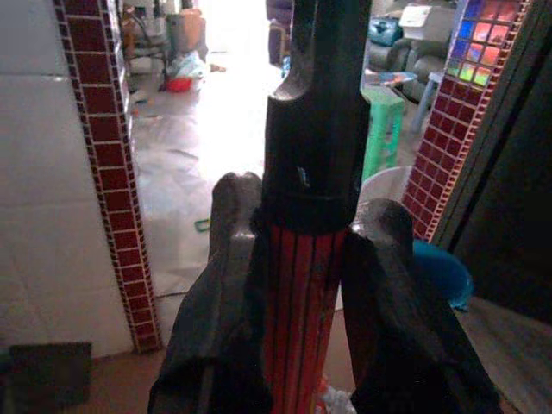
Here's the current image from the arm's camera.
camera range to the point at x=489, y=216: 1031 millimeters
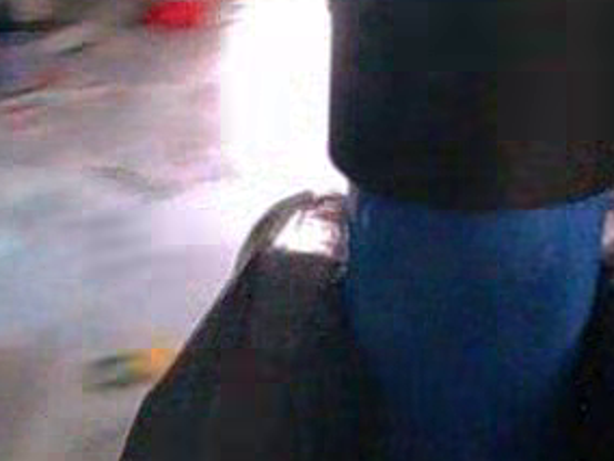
camera range to the point at x=576, y=353: 69 millimeters
